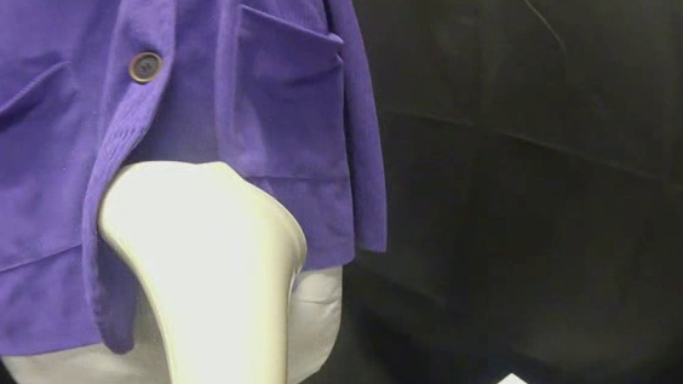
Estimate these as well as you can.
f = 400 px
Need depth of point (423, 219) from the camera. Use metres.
0.78
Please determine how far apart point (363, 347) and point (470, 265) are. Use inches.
18
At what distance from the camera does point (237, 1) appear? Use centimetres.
25
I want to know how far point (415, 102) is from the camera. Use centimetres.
74
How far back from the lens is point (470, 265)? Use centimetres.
70
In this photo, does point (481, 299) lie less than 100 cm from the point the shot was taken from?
yes
